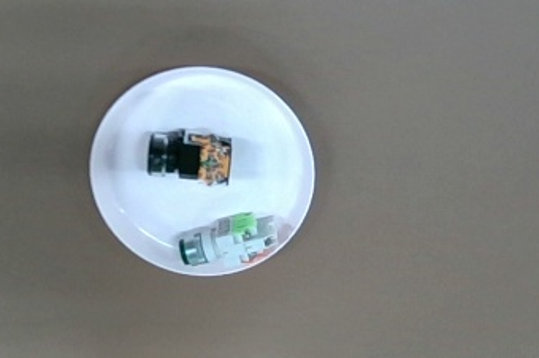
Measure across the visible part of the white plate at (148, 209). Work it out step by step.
Physical span ≈ 18.2 cm
Edge pixels: (127, 246), (276, 97)
Span in pixels = √((276 - 127)² + (246 - 97)²) = 211 px
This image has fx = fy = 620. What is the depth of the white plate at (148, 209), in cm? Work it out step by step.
Distance = focal length · physical span / span in pixels = 620 · 18.2 / 211 = 53.5 cm
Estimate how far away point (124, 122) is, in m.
0.503
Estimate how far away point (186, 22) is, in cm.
48.0
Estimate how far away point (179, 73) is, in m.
0.488
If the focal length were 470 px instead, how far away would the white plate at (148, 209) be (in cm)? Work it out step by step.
Distance = focal length · physical span / span in pixels = 470 · 18.2 / 211 = 40.5 cm
